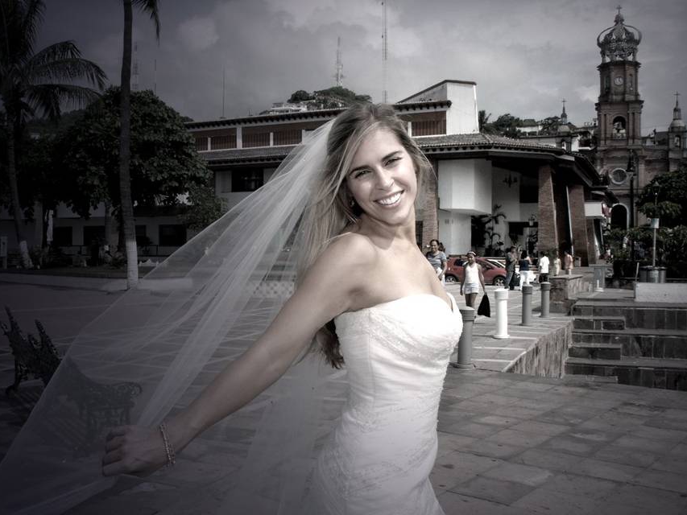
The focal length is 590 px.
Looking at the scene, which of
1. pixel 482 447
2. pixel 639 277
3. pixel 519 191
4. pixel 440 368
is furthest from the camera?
pixel 519 191

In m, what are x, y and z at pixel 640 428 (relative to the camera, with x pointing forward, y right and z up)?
(5.33, 2.63, -1.52)

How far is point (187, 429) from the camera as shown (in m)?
1.32

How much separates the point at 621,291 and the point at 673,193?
25.6 metres

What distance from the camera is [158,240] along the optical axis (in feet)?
119

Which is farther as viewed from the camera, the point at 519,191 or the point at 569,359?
the point at 519,191

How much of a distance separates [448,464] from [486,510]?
748 mm

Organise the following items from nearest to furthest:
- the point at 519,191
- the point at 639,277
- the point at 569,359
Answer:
1. the point at 569,359
2. the point at 639,277
3. the point at 519,191

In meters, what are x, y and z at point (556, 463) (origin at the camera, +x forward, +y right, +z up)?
(4.34, 1.54, -1.49)

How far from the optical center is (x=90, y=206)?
2822cm

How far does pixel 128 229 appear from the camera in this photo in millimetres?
17734

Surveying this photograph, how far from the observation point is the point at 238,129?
1446 inches

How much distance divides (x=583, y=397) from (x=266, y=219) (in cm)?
546

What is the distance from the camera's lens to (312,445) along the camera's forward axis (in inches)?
76.6

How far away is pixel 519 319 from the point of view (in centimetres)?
1342

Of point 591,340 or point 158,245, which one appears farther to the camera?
point 158,245

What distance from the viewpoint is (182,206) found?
29.9m

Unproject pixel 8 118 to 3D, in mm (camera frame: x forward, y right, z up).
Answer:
(22528, -12849, 5328)

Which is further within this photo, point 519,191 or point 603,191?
point 603,191

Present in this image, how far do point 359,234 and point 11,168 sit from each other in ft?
84.3

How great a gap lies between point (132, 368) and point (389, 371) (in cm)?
85

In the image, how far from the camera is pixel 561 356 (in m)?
11.8

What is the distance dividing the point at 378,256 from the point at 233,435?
103 cm
